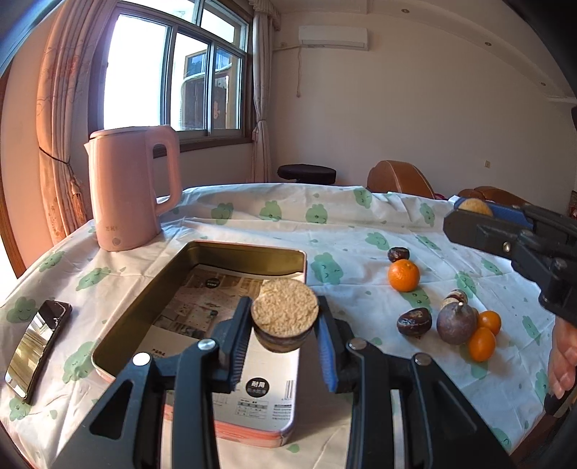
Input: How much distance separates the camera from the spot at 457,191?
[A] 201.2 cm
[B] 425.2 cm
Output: A
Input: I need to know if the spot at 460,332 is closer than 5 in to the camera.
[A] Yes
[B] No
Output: B
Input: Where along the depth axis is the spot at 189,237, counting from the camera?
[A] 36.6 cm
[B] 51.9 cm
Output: A
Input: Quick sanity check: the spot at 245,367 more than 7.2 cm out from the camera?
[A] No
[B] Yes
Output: B
